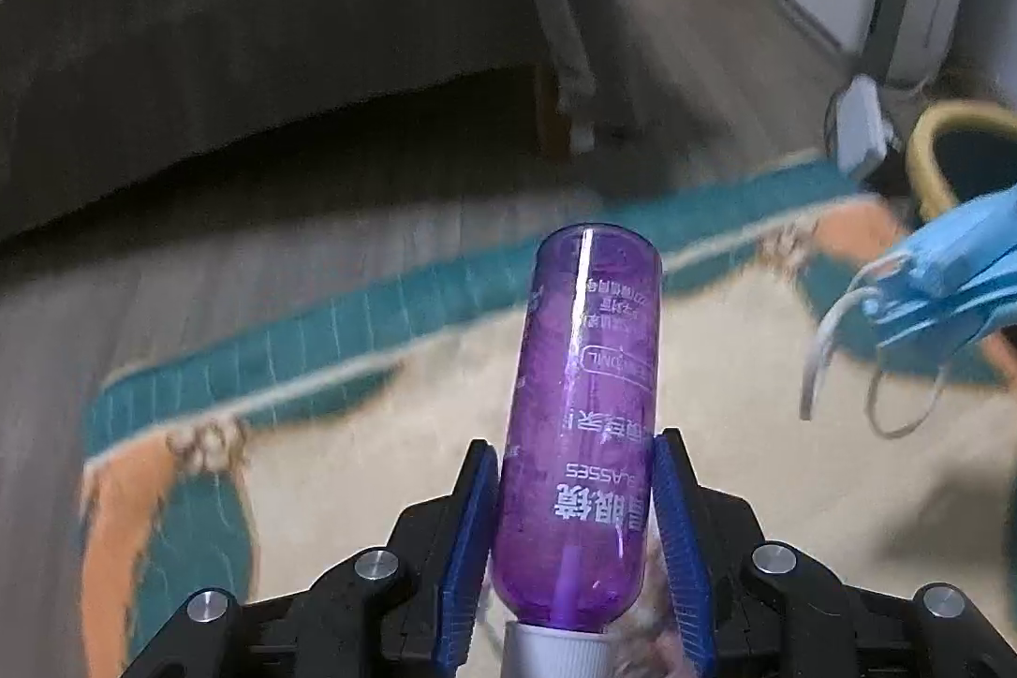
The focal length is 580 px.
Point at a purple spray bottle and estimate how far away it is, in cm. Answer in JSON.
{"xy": [575, 480], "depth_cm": 10.6}
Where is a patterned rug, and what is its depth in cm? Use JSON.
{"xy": [242, 464], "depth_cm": 23.4}
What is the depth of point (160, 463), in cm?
22.7
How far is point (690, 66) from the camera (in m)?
0.927
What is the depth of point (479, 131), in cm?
80.0
